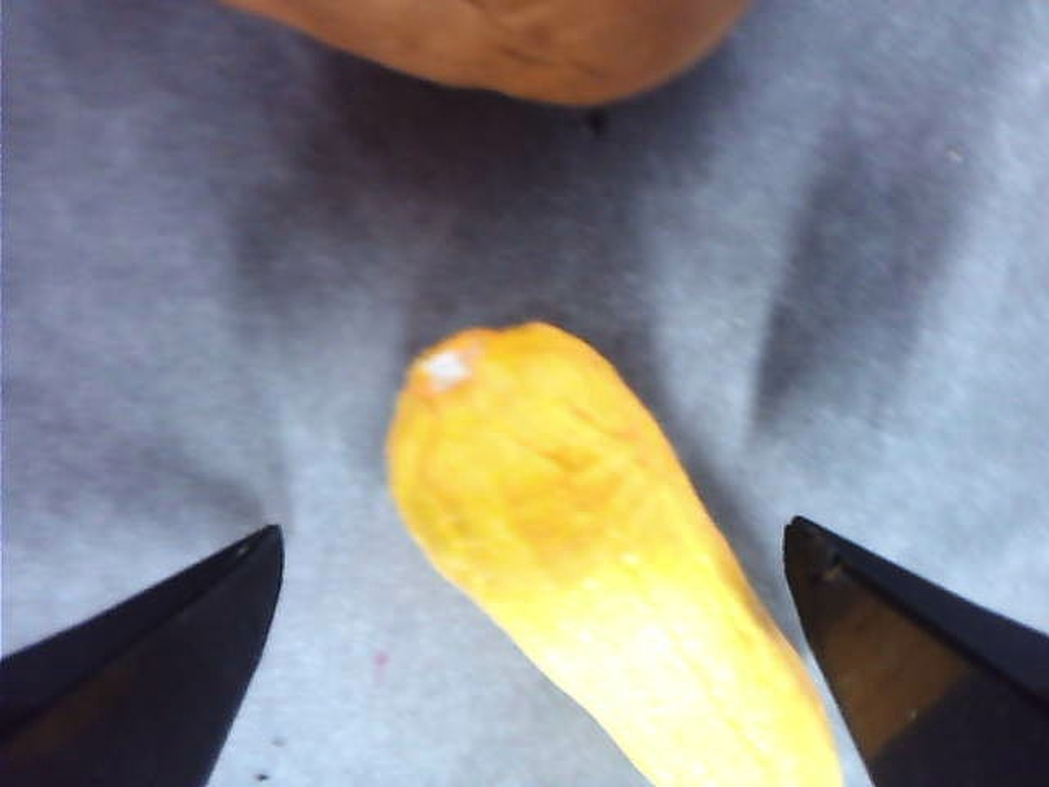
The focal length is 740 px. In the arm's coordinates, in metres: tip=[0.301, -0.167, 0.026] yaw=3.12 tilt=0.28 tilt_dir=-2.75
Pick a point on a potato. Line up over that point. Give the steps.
Potato: at (508, 41)
Spot straight below the gripper: (536, 545)
Offset right in the image ≈ -0.011 m
Offset up in the image ≈ 0.077 m
Image right, in the arm's axes = (cos(yaw), sin(yaw)) = (cos(3.12), sin(3.12)) = (-1.000, 0.022)
Image up, in the arm's axes = (-sin(yaw), cos(yaw)) = (-0.022, -1.000)
Move = offset right * image right + offset up * image up = -0.011 * (-1.000, 0.022) + 0.077 * (-0.022, -1.000) = (0.009, -0.077) m
New position = tip + move = (0.301, -0.167) + (0.009, -0.077) = (0.310, -0.244) m
Length of the move = sqrt(0.009^2 + (-0.077)^2) = 0.078 m
Already lined up (within 0.02 m)? 0.078 >= 0.02, so no
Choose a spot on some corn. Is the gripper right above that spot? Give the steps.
Corn: at (590, 556)
Spot straight below the gripper: (536, 545)
Offset right in the image ≈ 0.000 m
Offset up in the image ≈ 0.012 m
Image right, in the arm's axes = (cos(yaw), sin(yaw)) = (cos(3.12), sin(3.12)) = (-1.000, 0.022)
Image up, in the arm's axes = (-sin(yaw), cos(yaw)) = (-0.022, -1.000)
Move = offset right * image right + offset up * image up = 0.000 * (-1.000, 0.022) + 0.012 * (-0.022, -1.000) = (0.000, -0.012) m
New position = tip + move = (0.301, -0.167) + (0.000, -0.012) = (0.301, -0.179) m
Length of the move = sqrt(0.000^2 + (-0.012)^2) = 0.012 m
Lined up (within 0.02 m)? 0.012 < 0.02, so yes
